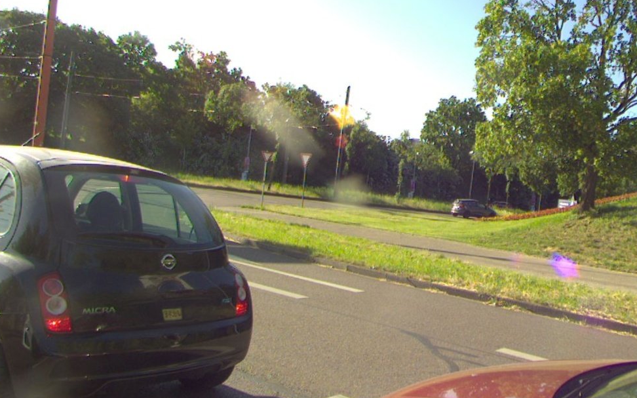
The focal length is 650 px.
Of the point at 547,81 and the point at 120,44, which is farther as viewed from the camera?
the point at 120,44

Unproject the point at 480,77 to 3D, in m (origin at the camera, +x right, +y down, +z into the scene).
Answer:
(5.64, -4.08, 21.91)

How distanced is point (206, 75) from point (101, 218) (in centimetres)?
7406

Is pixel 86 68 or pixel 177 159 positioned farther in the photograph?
pixel 177 159

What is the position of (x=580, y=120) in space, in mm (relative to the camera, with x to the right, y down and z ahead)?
(7918, -2294, 18634)

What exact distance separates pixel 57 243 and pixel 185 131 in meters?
72.5

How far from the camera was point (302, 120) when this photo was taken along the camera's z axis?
4682cm

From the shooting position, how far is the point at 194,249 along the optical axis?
4255 mm

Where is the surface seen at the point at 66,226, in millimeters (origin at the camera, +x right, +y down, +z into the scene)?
(-1346, 145, 3804)

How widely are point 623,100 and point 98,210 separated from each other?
22058mm

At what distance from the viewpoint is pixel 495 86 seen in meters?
21.0

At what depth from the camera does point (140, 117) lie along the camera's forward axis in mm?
72542

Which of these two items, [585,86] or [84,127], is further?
[84,127]

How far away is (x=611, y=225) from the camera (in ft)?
68.5

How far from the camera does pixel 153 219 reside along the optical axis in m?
4.20

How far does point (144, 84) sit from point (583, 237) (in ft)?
205

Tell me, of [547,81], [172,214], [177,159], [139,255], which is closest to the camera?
[139,255]

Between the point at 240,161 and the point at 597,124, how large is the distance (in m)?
61.9

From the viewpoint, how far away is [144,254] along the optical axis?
395cm

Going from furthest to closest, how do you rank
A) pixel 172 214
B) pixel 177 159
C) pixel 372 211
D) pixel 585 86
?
1. pixel 177 159
2. pixel 372 211
3. pixel 585 86
4. pixel 172 214

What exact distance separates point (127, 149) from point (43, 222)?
7276cm

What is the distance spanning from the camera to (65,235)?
383 centimetres

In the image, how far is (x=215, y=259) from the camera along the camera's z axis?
4.41 metres
